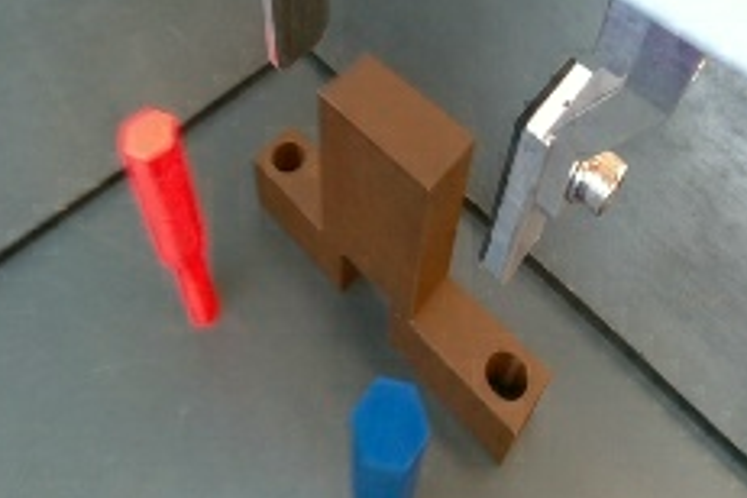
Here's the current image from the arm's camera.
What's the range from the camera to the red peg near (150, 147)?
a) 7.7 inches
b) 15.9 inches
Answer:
a
